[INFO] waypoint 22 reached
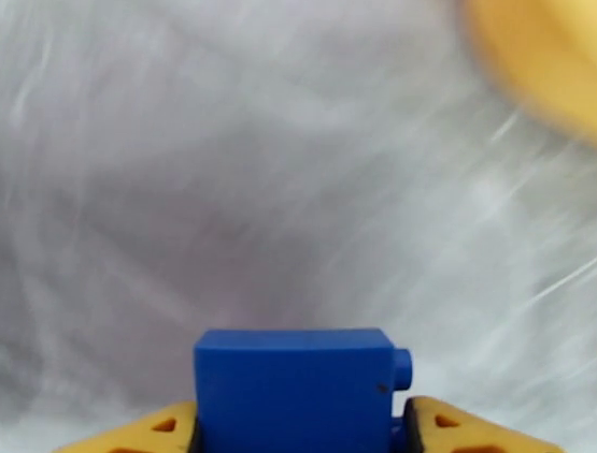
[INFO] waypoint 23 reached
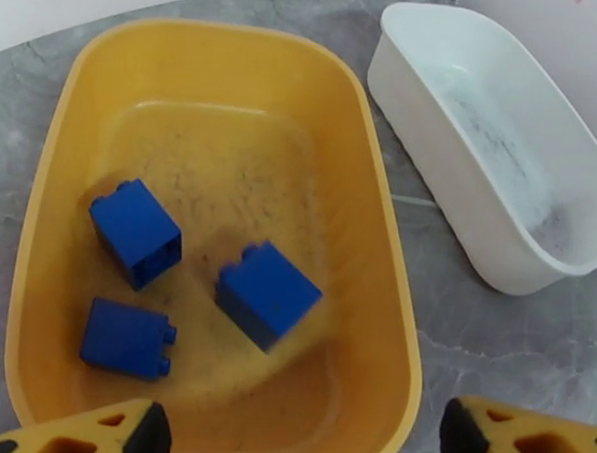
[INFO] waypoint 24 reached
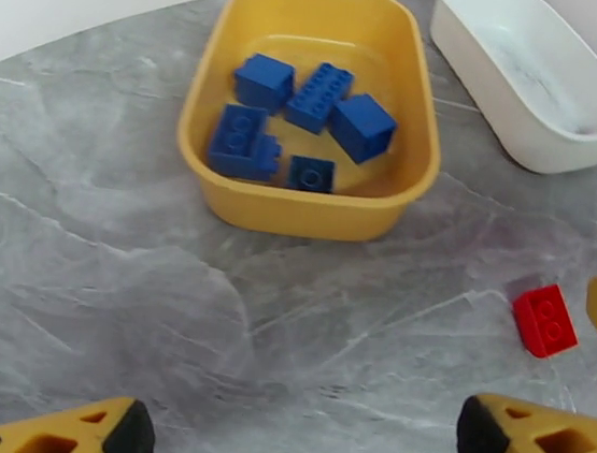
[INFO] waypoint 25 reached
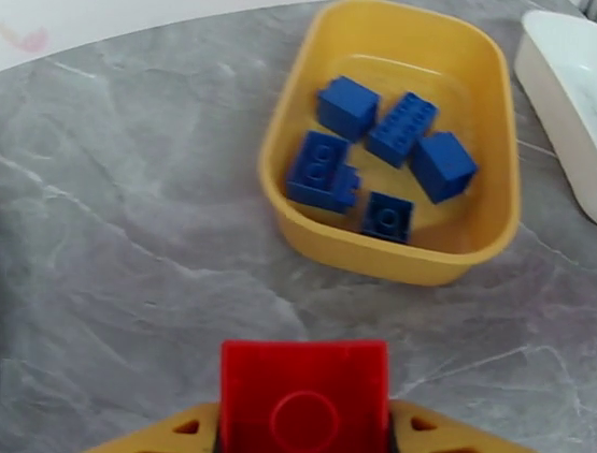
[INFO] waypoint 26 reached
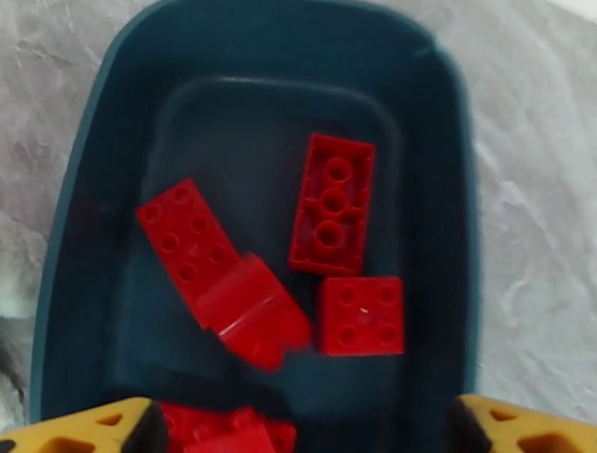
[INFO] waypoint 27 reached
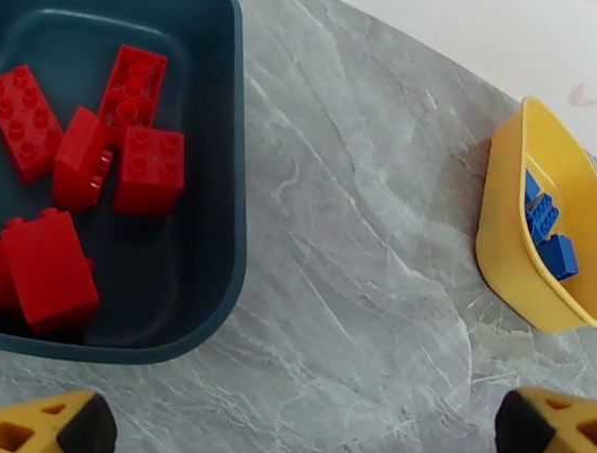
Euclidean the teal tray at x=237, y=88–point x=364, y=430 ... 21.0 centimetres
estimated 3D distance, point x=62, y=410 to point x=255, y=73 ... 29.5 centimetres
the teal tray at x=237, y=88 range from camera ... 22.4 centimetres
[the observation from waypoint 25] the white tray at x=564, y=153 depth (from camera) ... 34.2 centimetres
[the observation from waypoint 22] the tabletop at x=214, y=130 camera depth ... 14.3 centimetres
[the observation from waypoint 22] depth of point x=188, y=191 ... 14.1 centimetres
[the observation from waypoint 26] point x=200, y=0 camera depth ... 19.1 centimetres
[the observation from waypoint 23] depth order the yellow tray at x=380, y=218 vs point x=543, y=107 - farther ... point x=543, y=107
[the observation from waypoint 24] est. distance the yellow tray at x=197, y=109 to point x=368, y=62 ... 19.7 centimetres
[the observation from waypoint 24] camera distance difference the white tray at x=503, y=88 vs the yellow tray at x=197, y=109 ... 4.9 centimetres
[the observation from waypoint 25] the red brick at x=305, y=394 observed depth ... 7.7 centimetres
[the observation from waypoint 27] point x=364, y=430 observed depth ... 25.4 centimetres
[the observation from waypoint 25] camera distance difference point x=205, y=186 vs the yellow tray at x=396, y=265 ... 7.1 centimetres
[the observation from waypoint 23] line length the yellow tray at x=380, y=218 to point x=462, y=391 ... 12.4 centimetres
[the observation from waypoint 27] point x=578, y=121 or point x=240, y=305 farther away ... point x=578, y=121
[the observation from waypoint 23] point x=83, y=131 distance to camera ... 22.2 centimetres
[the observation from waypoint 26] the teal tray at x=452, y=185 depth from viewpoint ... 18.4 centimetres
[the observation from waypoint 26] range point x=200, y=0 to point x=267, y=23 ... 3.6 centimetres
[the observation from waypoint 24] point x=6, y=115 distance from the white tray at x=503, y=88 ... 44.9 centimetres
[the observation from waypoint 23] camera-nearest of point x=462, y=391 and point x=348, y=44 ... point x=462, y=391
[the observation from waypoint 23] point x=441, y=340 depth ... 25.9 centimetres
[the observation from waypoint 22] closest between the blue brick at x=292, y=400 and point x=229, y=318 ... the blue brick at x=292, y=400
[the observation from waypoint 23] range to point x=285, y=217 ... 26.7 centimetres
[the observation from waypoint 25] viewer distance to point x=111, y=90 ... 38.4 centimetres
